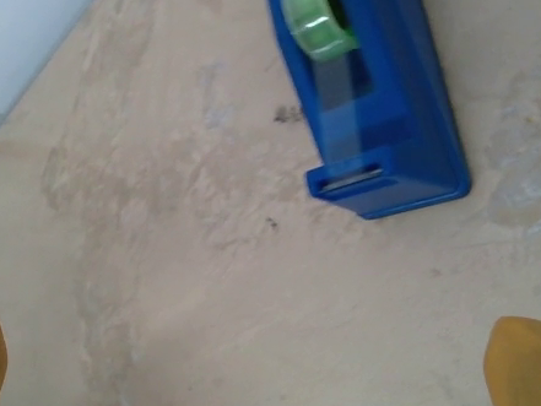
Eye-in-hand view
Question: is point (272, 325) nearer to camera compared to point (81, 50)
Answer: yes

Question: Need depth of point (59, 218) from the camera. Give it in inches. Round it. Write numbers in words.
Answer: twenty inches

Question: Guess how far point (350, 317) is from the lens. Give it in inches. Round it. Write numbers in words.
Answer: eleven inches

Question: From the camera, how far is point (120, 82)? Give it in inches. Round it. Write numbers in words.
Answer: eighteen inches

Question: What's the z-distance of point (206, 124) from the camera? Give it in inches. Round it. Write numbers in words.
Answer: fourteen inches

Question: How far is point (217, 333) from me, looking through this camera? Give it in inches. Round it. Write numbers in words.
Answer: fourteen inches

